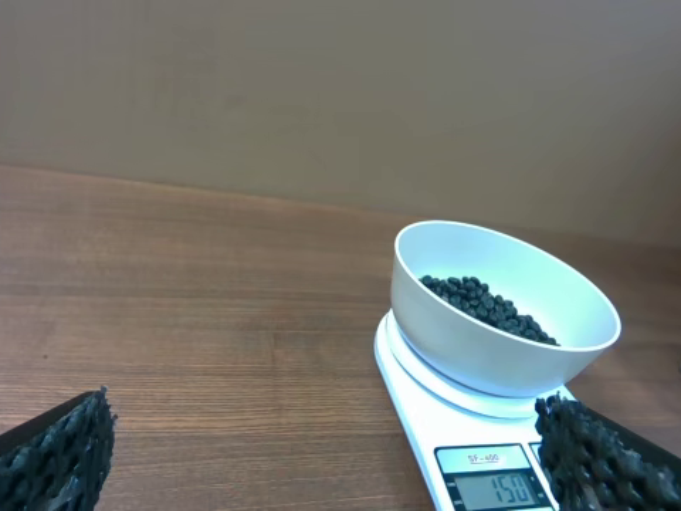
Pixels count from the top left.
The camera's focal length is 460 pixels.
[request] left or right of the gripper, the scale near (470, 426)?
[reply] Right
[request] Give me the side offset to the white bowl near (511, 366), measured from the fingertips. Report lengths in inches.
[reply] Right by 4.2 in
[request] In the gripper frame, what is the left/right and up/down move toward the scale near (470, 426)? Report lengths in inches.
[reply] Right by 3.5 in and down by 6.5 in
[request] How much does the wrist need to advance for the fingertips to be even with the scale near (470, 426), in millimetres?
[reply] 157 mm
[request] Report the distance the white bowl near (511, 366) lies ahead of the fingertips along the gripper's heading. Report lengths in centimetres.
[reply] 15.1 cm
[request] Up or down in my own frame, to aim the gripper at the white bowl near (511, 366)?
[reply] Down
